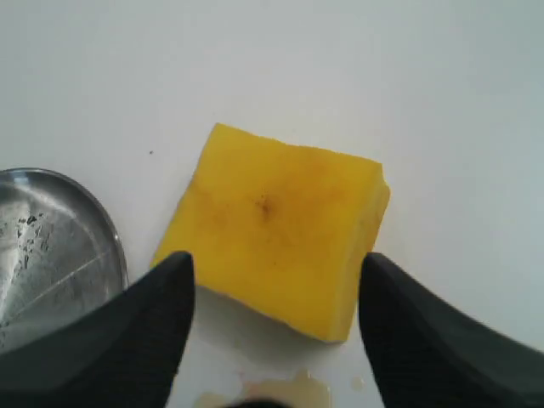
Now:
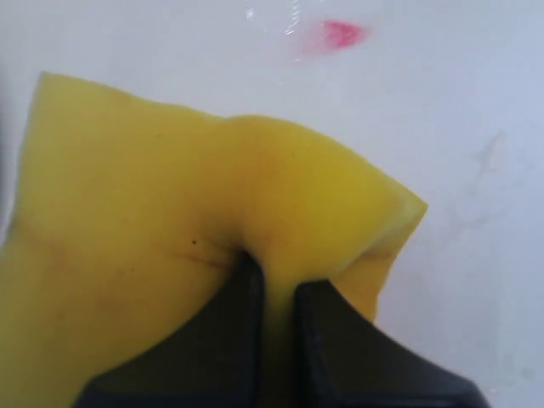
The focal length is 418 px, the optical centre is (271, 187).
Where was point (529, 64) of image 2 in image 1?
[450, 296]
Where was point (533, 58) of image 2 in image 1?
[453, 292]
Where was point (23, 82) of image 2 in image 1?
[145, 261]
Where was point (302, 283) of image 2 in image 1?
on the gripper
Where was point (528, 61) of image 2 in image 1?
[450, 294]
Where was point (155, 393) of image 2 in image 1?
on the gripper
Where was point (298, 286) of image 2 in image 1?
on the gripper
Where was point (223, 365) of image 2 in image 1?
on the gripper
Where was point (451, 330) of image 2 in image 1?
out of view
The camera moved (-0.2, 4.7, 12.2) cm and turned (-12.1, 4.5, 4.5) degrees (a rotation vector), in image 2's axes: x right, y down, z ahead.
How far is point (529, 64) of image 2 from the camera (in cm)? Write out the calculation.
Match in image 1: (450, 296)
Lens distortion: small
Without the rotation = (450, 296) rotated by (12.1, -4.5, -4.5) degrees = (412, 191)
Parallax in y = 191 − 64 = 127 px
Pixels from centre = 191 − 187 = 4 px
Depth = (focal length × move down − pixels from centre × move ahead) ÷ parallax = (418 × 4.7 − 4 × 12.2) ÷ 127 = (1964.6 − 48.8) ÷ 127 = 1915.8 ÷ 127 = 15.1 cm
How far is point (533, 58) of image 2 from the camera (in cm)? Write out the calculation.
Match in image 1: (453, 292)
Lens distortion: small
Without the rotation = (453, 292) rotated by (12.1, -4.5, -4.5) degrees = (415, 188)
Parallax in y = 188 − 58 = 130 px
Pixels from centre = 188 − 187 = 1 px
Depth = (focal length × move down − pixels from centre × move ahead) ÷ parallax = (418 × 4.7 − 1 × 12.2) ÷ 130 = (1964.6 − 12.2) ÷ 130 = 1952.4 ÷ 130 = 15.0 cm
